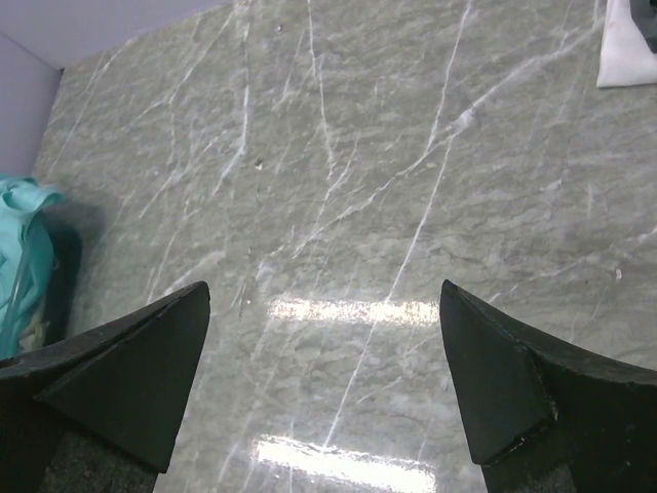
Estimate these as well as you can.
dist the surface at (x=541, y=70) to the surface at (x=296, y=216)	27 cm.
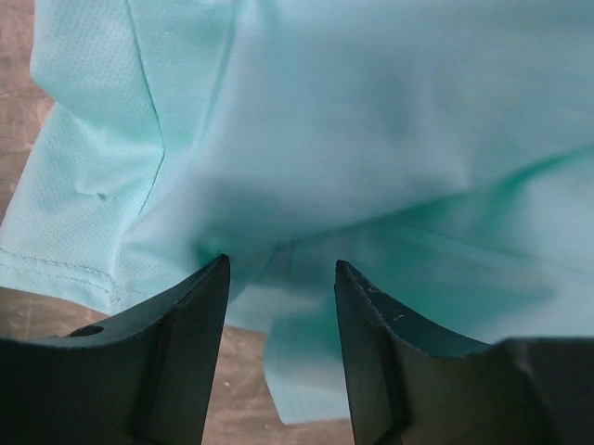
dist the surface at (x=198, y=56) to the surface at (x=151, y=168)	5 cm.
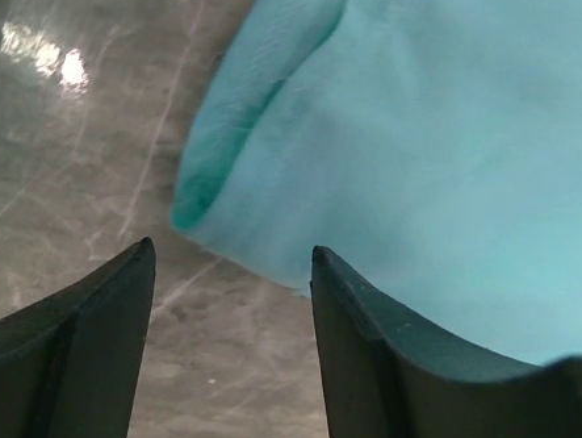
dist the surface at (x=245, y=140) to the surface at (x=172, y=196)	3 cm.
